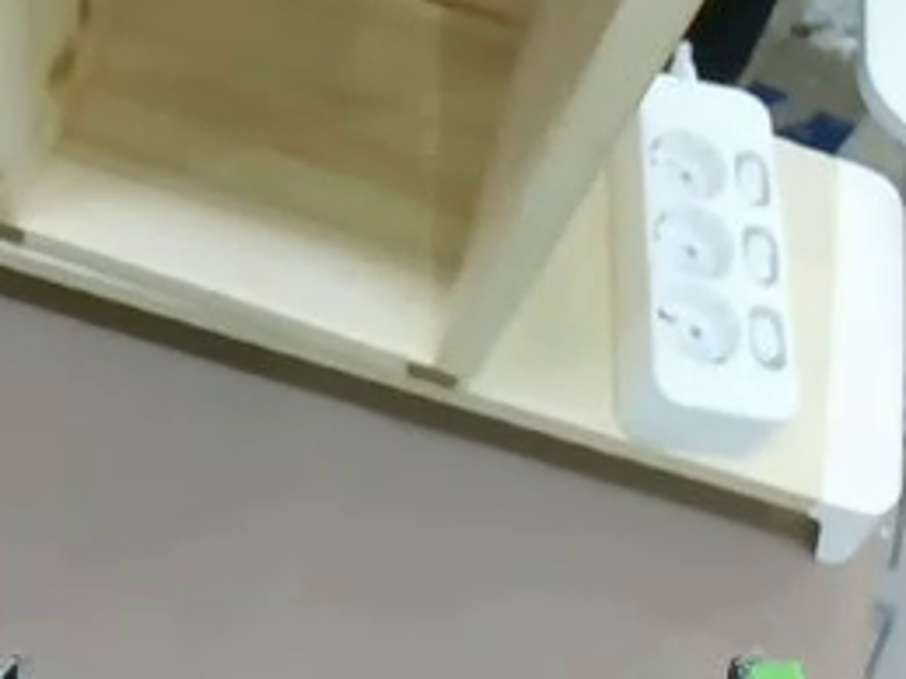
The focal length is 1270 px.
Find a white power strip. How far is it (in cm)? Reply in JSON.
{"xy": [704, 320], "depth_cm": 51.8}
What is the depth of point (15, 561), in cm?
51.1
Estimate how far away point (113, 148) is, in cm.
52.6
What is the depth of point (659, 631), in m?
0.547
